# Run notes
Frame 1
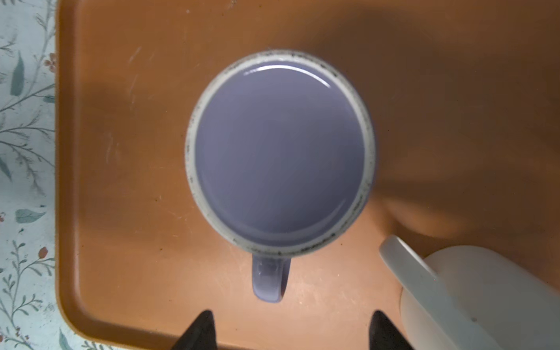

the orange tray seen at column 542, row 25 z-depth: 15.0 cm.
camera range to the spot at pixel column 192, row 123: 10.6 cm.
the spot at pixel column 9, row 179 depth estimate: 24.2 cm.
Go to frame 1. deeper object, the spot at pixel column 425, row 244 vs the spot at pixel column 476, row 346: The spot at pixel column 425, row 244.
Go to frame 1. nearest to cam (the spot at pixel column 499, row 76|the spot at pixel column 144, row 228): The spot at pixel column 499, row 76.
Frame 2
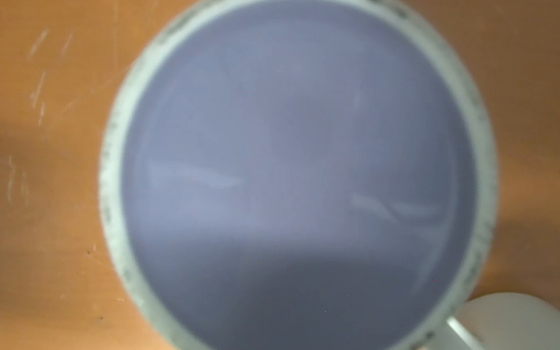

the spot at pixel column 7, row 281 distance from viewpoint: 15.7 cm.
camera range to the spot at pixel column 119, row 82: 13.8 cm.
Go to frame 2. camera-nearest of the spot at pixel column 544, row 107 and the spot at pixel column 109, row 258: The spot at pixel column 544, row 107.
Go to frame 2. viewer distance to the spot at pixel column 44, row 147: 14.6 cm.
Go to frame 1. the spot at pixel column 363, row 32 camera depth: 17.1 cm.
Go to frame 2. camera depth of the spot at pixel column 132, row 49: 13.6 cm.
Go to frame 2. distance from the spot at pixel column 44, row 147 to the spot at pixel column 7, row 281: 7.7 cm.
